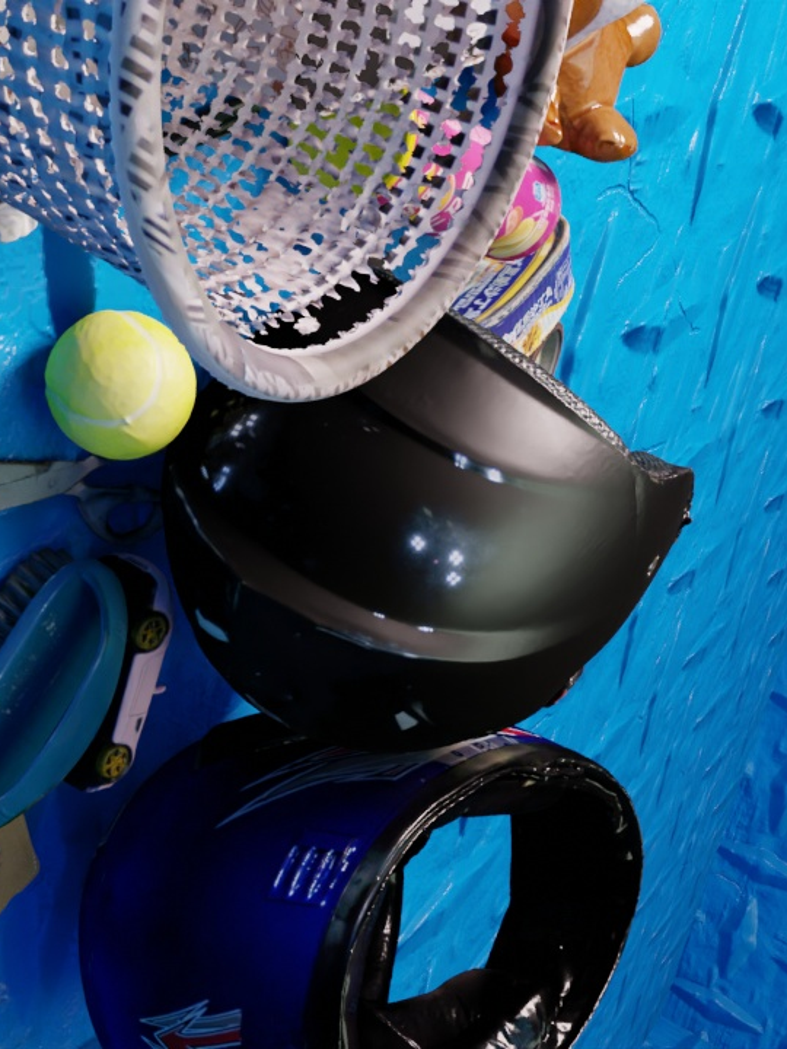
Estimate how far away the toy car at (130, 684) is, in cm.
67.0
